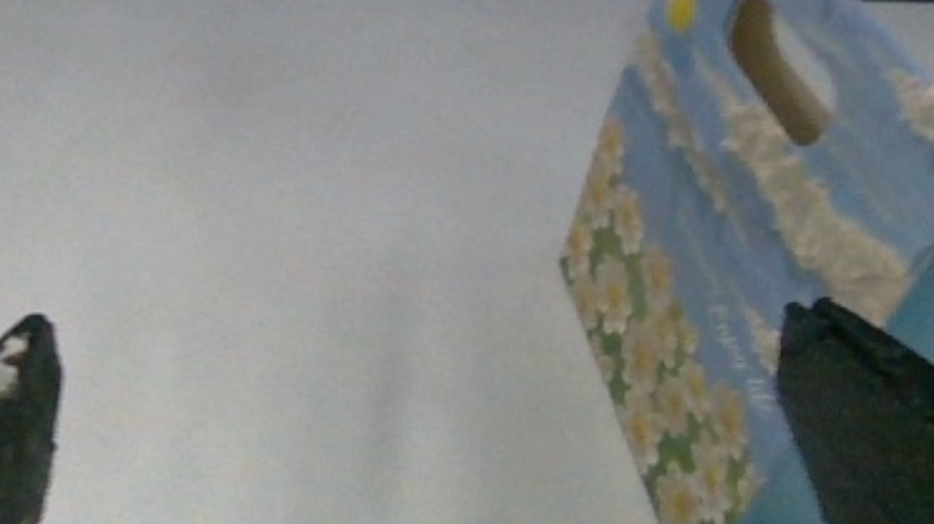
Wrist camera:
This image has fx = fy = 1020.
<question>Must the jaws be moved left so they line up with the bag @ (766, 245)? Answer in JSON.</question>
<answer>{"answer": false}</answer>
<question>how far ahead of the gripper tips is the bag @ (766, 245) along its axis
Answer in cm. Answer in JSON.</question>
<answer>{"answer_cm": 11.0}</answer>
